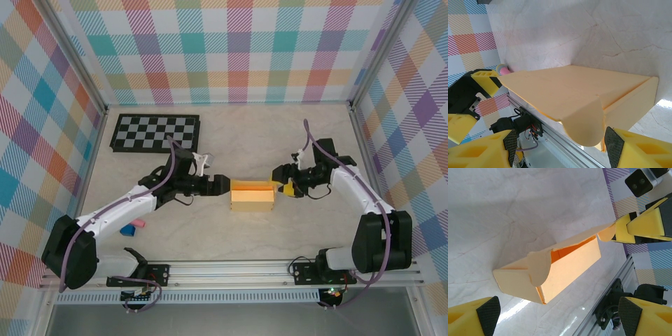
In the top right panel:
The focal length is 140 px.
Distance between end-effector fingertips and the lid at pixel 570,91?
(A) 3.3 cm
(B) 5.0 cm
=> (B)
